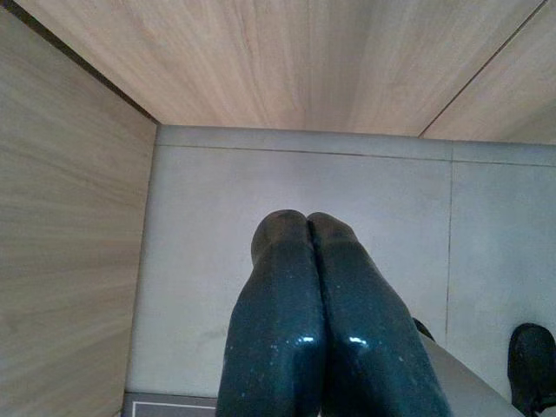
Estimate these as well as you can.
By my estimate, point (122, 98) is 56.5 cm from the camera.
By my estimate, point (49, 150) is 42.3 cm from the camera.
By my estimate, point (305, 154) is 68.5 cm from the camera.
By my estimate, point (55, 257) is 45.2 cm from the camera.
By my estimate, point (90, 144) is 49.4 cm from the camera.
By my estimate, point (39, 168) is 41.0 cm from the camera.
From the lens, point (460, 102) is about 48.4 cm away.
The distance of point (305, 154) from point (122, 98) is about 33.9 cm.
